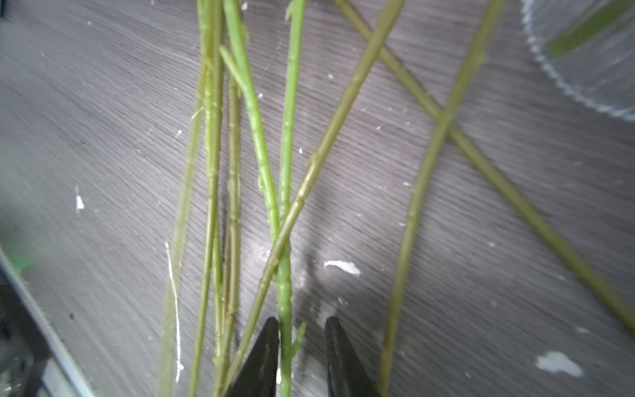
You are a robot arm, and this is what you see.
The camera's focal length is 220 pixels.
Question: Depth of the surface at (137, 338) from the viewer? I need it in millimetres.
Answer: 147 millimetres

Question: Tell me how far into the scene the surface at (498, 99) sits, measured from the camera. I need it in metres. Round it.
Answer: 0.08 metres

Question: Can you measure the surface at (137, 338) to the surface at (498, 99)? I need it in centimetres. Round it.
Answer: 23 centimetres

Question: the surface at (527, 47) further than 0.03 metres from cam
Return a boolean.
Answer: True

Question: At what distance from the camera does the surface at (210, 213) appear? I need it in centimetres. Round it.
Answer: 12 centimetres

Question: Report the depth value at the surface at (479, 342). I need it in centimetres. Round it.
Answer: 8 centimetres

